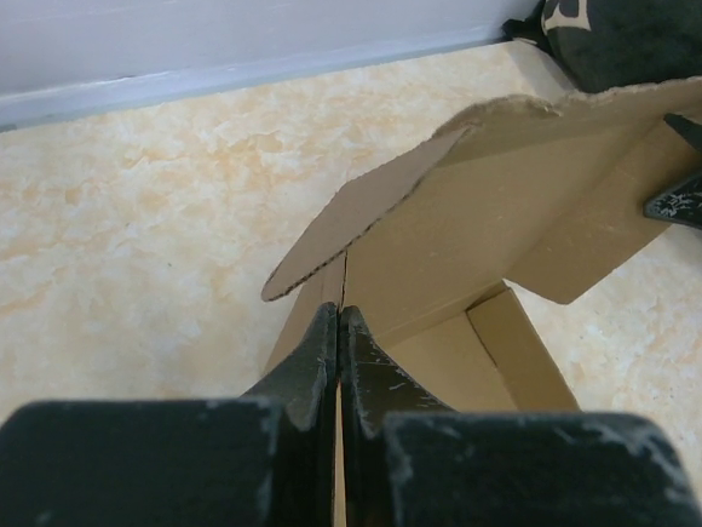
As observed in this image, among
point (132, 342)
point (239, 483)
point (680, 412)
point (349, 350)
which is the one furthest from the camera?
point (680, 412)

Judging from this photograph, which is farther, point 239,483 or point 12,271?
point 12,271

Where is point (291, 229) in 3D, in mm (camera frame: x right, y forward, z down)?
(-61, 480, -35)

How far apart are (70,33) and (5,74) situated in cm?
7.9

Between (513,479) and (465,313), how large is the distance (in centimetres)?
42.5

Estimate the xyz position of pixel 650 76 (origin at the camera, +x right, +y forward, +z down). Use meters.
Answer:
(0.331, 0.520, -0.206)

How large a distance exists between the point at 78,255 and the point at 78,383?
0.12 metres

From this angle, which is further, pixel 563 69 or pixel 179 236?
pixel 563 69

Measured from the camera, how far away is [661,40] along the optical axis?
0.50 metres

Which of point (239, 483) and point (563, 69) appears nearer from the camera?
point (239, 483)

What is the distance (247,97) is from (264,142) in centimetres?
6.3

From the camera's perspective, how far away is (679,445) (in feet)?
1.56

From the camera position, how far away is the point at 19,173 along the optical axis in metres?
0.44

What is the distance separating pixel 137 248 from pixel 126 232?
0.02 metres

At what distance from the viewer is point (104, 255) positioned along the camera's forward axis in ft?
1.42

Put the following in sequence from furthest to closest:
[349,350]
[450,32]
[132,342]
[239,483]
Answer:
[450,32] > [132,342] > [349,350] > [239,483]

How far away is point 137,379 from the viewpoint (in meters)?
0.40

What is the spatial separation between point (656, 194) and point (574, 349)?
24.9 cm

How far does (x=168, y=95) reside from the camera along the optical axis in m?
0.51

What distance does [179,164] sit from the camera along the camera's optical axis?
48.2cm

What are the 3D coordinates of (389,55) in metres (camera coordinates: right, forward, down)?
(0.049, 0.604, -0.268)

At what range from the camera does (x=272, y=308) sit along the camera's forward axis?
444 millimetres

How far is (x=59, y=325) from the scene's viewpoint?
400mm
